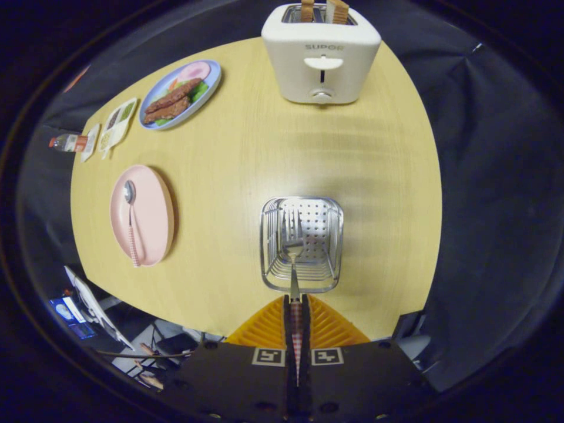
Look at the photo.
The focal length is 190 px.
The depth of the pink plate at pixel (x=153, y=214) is 30 centimetres.
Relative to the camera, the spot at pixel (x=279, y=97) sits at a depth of 26 centimetres.
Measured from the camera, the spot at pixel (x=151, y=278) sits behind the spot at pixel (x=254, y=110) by 5 centimetres.
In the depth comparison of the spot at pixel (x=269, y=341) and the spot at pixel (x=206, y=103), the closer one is the spot at pixel (x=269, y=341).
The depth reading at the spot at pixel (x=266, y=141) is 27 centimetres.
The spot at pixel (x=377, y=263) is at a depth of 26 centimetres.
